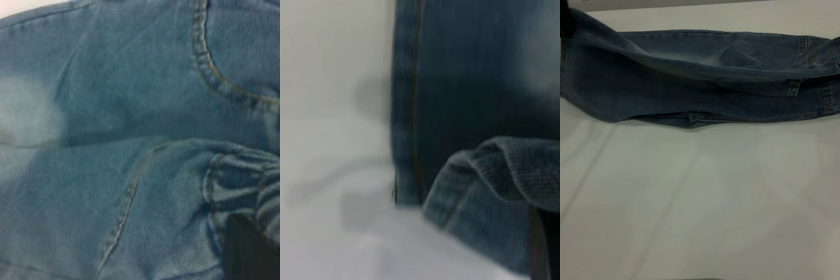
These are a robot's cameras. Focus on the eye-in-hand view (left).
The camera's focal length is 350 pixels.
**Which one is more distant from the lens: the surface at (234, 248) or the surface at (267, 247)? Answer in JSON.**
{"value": "surface at (267, 247)"}

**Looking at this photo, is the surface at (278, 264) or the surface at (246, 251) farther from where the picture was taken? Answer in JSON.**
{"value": "surface at (278, 264)"}

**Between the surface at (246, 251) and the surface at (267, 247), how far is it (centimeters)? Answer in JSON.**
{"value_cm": 3.5}

